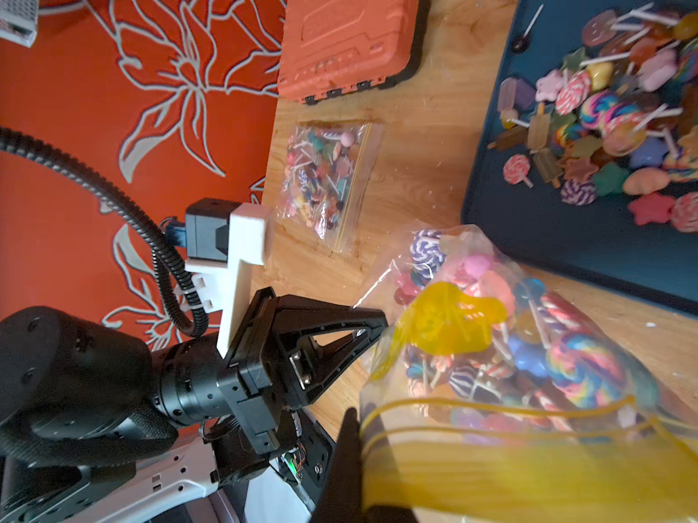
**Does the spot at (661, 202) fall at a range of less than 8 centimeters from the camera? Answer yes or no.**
no

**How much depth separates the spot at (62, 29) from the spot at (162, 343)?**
22.5 centimeters

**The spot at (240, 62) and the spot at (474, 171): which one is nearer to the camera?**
the spot at (474, 171)

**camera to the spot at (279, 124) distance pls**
61.7 centimeters

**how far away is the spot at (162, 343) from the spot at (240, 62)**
58.7 centimeters

